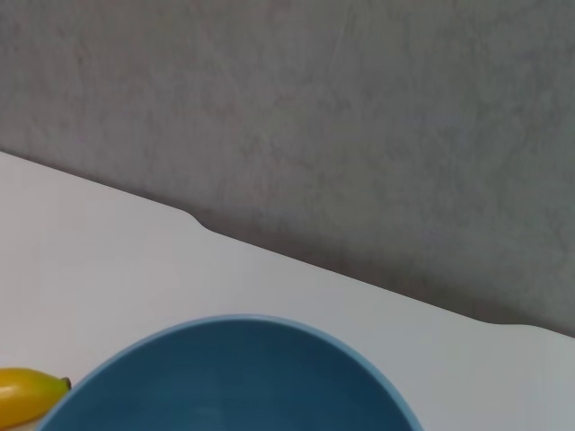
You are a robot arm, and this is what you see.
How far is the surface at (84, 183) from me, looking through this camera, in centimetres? 71.3 cm
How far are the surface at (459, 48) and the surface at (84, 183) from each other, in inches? 19.3 in
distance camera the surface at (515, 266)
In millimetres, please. 534 mm
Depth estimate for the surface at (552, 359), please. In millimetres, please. 501 mm
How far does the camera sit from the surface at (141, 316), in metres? 0.484 m
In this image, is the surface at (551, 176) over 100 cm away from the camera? no
